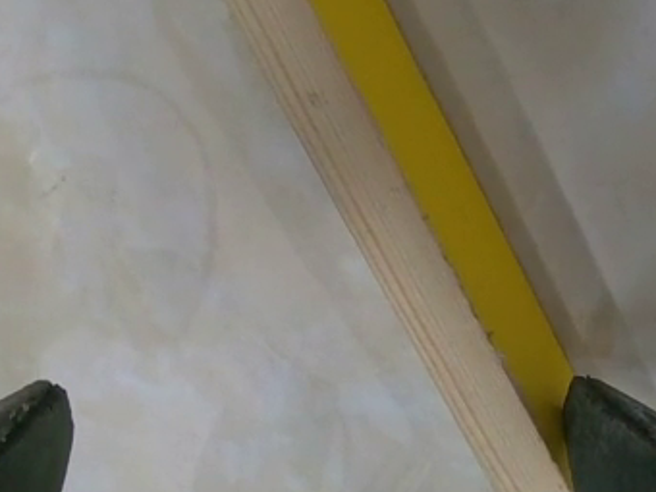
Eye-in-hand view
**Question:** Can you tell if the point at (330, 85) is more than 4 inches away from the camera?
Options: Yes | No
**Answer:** Yes

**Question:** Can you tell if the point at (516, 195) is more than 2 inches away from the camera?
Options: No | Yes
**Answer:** Yes

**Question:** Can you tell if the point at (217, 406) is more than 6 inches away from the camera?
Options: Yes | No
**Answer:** Yes

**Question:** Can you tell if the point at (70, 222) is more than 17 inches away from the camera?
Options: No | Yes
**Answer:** No

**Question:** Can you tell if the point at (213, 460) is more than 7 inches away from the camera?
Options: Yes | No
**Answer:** Yes

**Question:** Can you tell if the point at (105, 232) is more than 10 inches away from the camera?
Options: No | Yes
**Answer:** No

